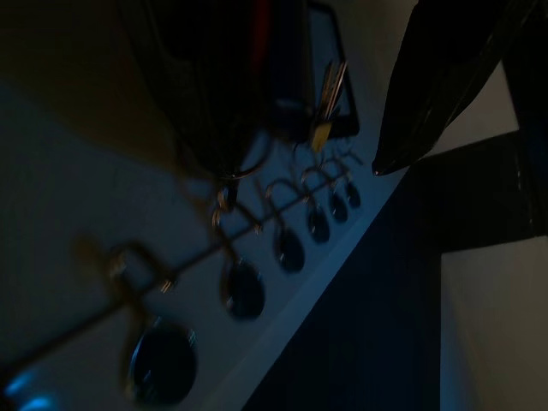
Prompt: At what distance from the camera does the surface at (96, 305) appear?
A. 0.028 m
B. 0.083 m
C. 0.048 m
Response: B

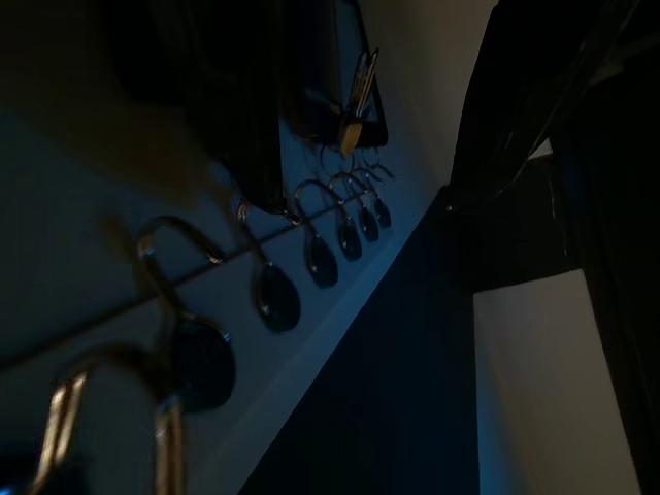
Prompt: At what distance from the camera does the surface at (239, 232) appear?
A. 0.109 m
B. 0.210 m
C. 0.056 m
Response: A

